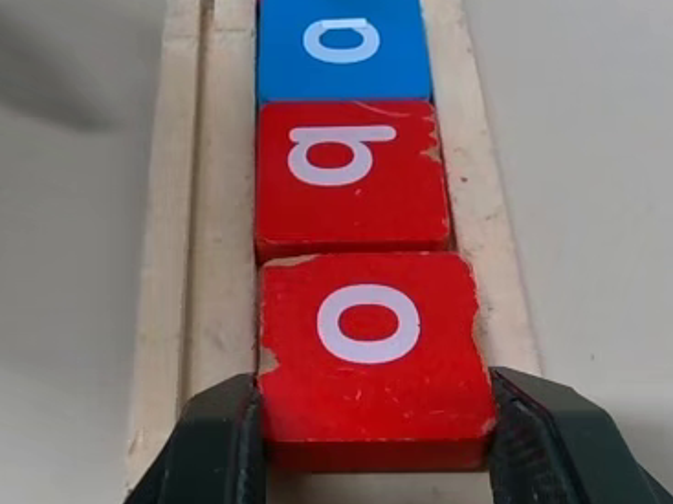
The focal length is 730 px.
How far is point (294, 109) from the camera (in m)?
0.126
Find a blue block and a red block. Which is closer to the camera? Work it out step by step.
Blue block: pixel (334, 44), depth ≈ 13.4 cm
Red block: pixel (375, 383), depth ≈ 9.3 cm
Comparison: 9.3 < 13.4
Closer: red block
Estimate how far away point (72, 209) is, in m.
0.127
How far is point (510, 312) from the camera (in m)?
0.112
